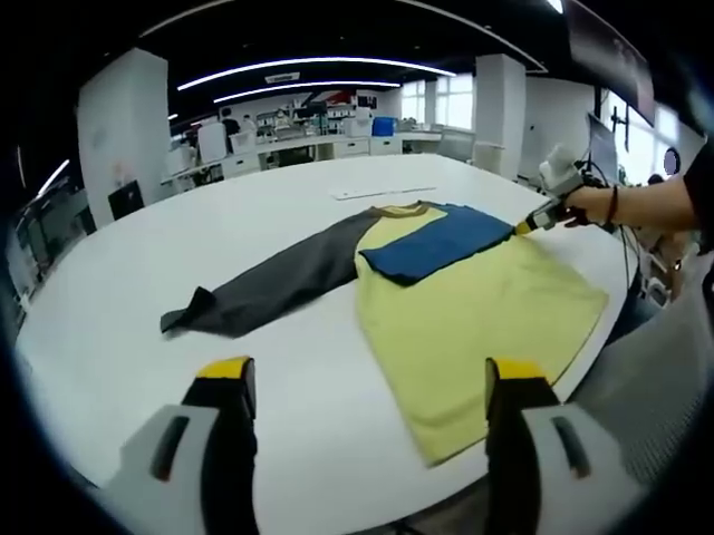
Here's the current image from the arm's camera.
Estimate how far from the lens pixel <520, 282> is. No need to be exact.
289 mm
What's the distance between pixel <252, 308> and pixel <520, 282>? No need to be exact.
362 mm
What is the distance between the camera and pixel <499, 180>? No need to be exact.
820 mm
How long would a straight line from pixel <283, 259> to pixel <529, 108> be? No need to be exact.
5830 mm
